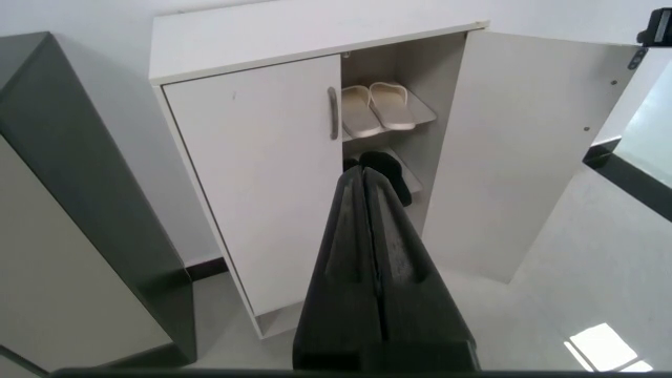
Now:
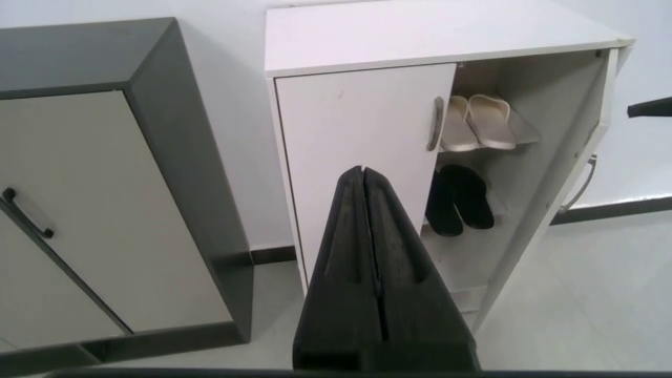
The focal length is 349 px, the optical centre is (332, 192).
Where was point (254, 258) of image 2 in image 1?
[191, 275]
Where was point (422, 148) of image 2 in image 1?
[325, 138]
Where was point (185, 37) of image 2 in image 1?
[66, 51]
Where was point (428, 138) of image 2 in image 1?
[330, 127]
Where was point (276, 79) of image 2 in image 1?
[164, 86]
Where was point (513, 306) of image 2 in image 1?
[446, 274]
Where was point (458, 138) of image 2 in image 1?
[362, 124]
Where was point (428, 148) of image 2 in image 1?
[332, 137]
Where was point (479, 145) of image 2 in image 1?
[383, 129]
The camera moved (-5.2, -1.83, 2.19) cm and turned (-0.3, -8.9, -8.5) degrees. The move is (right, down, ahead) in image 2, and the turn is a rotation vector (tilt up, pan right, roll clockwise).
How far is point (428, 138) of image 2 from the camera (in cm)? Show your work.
Same point in image 1: (330, 127)
Lens distortion: small
Without the rotation = (330, 127) rotated by (0.3, 8.9, 8.5) degrees = (394, 129)
Shift in x = 394 - 428 = -34 px
Pixels from centre = 394 - 332 = 62 px
Depth = (focal length * move right - pixels from centre * move ahead) / shift = (349 * (-5.2) - 62 * 2.19) / (-34) = (-1814.8 - 135.78) / (-34) = -1950.58 / (-34) = 57.4 cm
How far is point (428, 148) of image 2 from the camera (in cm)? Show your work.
Same point in image 1: (332, 137)
Lens distortion: small
Without the rotation = (332, 137) rotated by (0.3, 8.9, 8.5) degrees = (395, 139)
Shift in x = 395 - 428 = -33 px
Pixels from centre = 395 - 332 = 63 px
Depth = (focal length * move right - pixels from centre * move ahead) / shift = (349 * (-5.2) - 63 * 2.19) / (-33) = (-1814.8 - 137.97) / (-33) = -1952.77 / (-33) = 59.2 cm
